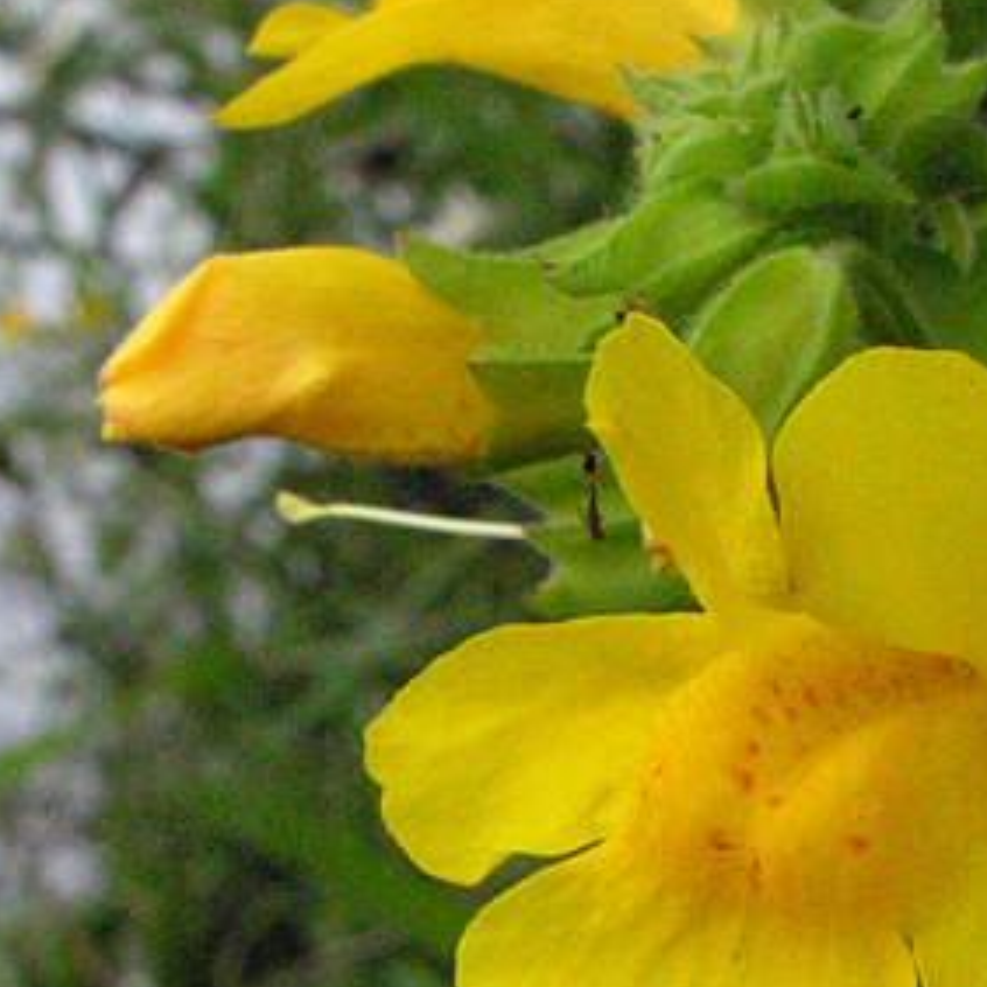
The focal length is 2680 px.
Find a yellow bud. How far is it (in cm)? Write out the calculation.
Location: (302, 362)
Opposite edges: (110, 358), (467, 365)
Size in pixels = sqrt((467 - 110)**2 + (365 - 358)**2) = 357 px
Actual size ~ 1.5 cm
Depth = focal length * actual size / size in pixels = 2680 * 1.5 / 357 = 11.3 cm
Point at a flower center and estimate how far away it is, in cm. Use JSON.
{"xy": [813, 771], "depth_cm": 10.0}
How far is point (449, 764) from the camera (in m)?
0.102
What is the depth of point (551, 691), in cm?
10.2
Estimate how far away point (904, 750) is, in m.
0.100
